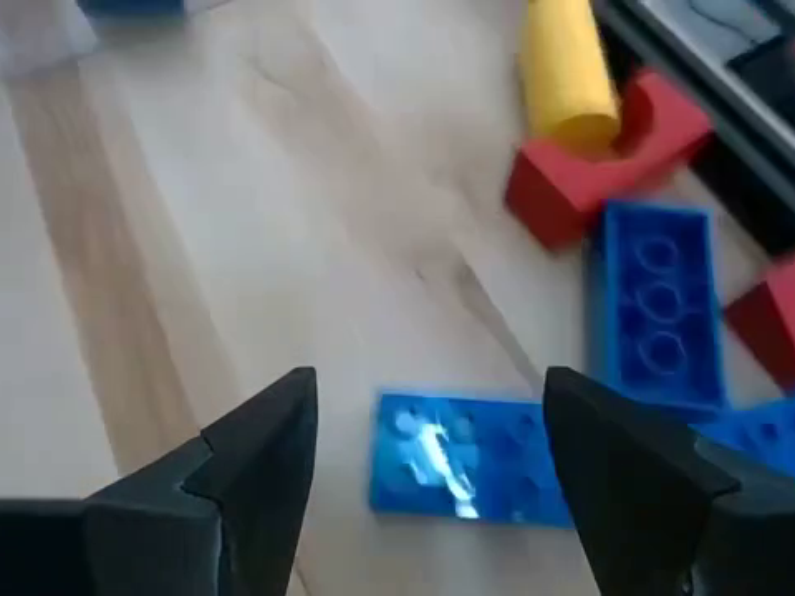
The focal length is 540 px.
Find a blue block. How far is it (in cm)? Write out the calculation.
Position in the image: (462, 462)
Endpoints: (470, 517), (479, 402)
Span in pixels = √((479 - 470)² + (517 - 402)²) = 115 px
Actual span ≈ 3.0 cm
Depth = focal length × actual span / span in pixels = 540 × 3.0 / 115 = 14.1 cm
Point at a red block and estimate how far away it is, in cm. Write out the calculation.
Position in the image: (562, 182)
Endpoints: (518, 216), (682, 96)
Span in pixels = √((682 - 518)² + (216 - 96)²) = 203 px
Actual span ≈ 6.5 cm
Depth = focal length × actual span / span in pixels = 540 × 6.5 / 203 = 17.3 cm
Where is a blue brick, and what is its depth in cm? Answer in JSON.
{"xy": [787, 432], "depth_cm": 14.2}
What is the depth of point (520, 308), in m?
0.178
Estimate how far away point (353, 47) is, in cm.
22.4
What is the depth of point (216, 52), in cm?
22.5
